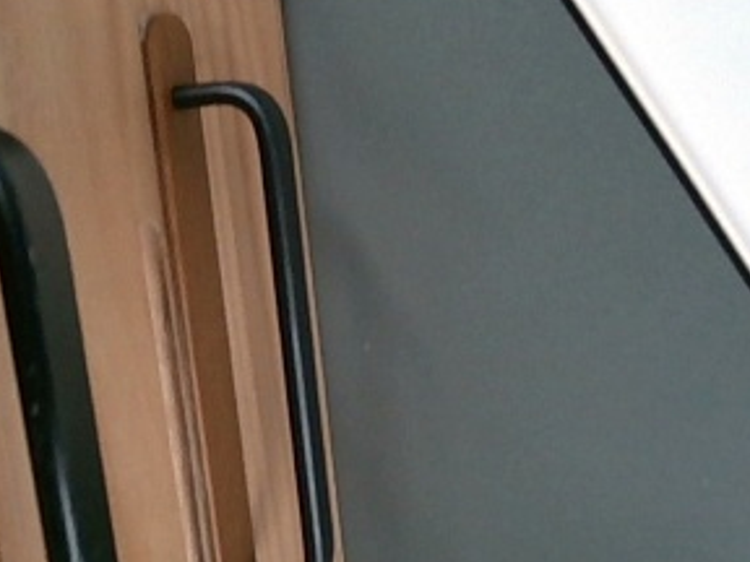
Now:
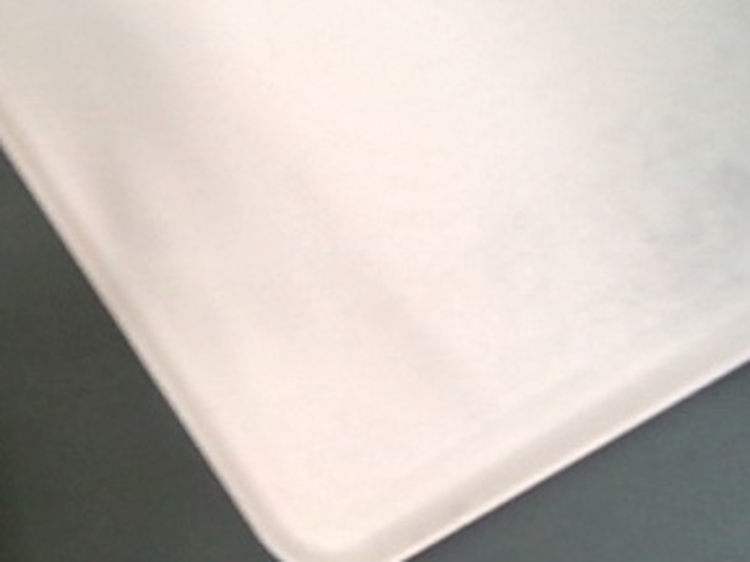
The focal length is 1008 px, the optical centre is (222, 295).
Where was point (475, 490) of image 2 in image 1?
out of view
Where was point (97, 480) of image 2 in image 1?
[668, 382]
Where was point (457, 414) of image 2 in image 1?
out of view
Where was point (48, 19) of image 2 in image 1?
out of view
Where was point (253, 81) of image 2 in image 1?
out of view
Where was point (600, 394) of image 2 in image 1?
out of view
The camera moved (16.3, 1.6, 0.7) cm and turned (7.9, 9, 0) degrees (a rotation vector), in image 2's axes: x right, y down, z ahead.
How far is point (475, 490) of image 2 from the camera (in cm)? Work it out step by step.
Match in image 1: out of view, so can't triangulate
Depth by eye ≈ 37.4 cm
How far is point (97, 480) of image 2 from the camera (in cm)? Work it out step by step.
Match in image 1: (668, 382)
Lens distortion: small
Without the rotation = (668, 382) rotated by (-7.9, -9, 0) degrees = (497, 516)
Parallax in x = 497 - 97 = 400 px
Pixels from centre = 497 - 222 = 275 px
Depth = (focal length × move right - pixels from centre × move ahead) / parallax = (1008 × 16.3 - 275 × 0.7) / 400 = (16430.4 - 192.5) / 400 = 16237.9 / 400 = 40.6 cm
